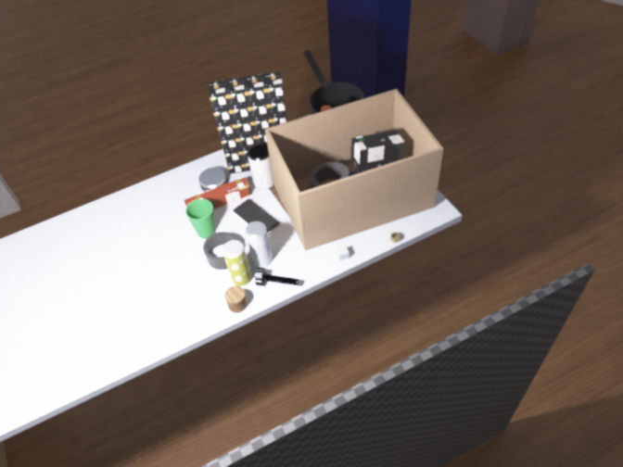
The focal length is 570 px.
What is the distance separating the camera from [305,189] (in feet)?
5.41

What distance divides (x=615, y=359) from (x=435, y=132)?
4.298 ft

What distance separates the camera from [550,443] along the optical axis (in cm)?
187.1

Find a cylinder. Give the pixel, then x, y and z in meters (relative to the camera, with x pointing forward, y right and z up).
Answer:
[235,299], at (1.374, -0.184, -0.161)

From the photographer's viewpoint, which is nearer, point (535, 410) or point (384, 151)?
point (384, 151)

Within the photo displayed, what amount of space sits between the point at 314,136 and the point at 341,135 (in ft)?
0.28

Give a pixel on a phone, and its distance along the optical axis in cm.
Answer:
[256, 213], 159.8 cm

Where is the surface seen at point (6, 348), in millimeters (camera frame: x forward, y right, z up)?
(1386, -759, -288)

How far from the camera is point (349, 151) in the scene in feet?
5.46

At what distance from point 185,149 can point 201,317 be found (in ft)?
5.38

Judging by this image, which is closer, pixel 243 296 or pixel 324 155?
pixel 243 296

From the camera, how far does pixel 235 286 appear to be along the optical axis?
139.8cm

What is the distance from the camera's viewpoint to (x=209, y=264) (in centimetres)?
150.0

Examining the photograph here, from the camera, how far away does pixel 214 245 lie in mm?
1531

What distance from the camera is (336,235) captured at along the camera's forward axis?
1.51 m

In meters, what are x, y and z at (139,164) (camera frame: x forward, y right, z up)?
(2.830, -0.867, 0.349)

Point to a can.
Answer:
(260, 167)

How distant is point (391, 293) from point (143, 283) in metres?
1.09

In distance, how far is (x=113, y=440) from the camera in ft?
6.43
